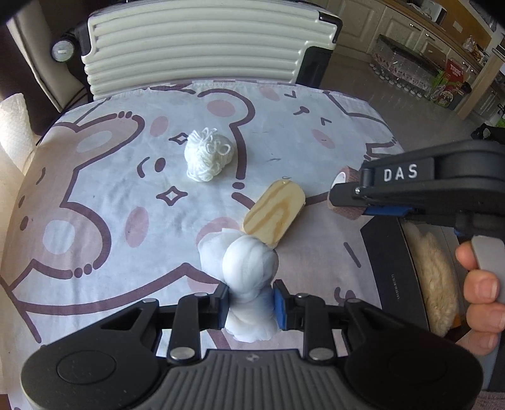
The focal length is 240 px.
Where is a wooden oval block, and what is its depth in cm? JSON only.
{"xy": [270, 217], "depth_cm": 24.8}
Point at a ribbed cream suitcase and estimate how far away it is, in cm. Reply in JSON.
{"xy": [134, 44], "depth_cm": 26.8}
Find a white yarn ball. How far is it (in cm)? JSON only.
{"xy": [207, 151], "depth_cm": 24.8}
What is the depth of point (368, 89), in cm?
86.9
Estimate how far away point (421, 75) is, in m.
0.874
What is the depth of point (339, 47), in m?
0.991
